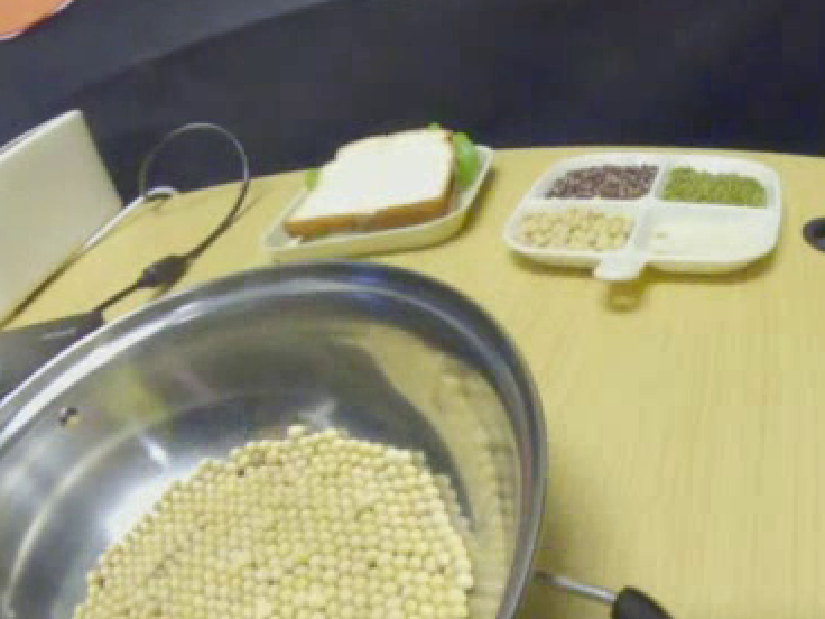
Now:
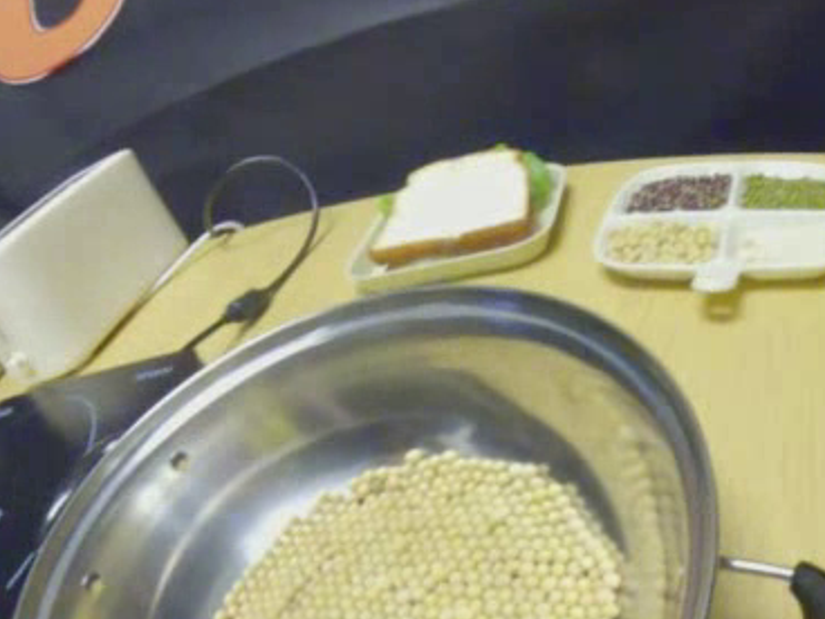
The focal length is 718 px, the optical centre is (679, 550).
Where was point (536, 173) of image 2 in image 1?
[464, 154]
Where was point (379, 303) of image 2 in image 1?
[258, 275]
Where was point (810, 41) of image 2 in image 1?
[761, 40]
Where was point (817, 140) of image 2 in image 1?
[752, 136]
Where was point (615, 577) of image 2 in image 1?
[469, 577]
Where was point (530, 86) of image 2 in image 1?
[476, 68]
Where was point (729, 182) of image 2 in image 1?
[655, 174]
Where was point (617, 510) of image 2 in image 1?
[473, 505]
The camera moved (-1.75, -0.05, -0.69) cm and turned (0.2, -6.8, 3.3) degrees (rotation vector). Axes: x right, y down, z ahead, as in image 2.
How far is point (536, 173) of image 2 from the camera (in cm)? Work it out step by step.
Same point in image 1: (464, 154)
Lens distortion: too large to triangulate
Estimated depth ≈ 45.8 cm
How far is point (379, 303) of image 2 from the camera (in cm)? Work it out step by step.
Same point in image 1: (258, 275)
Lens distortion: too large to triangulate
Estimated depth ≈ 28.2 cm
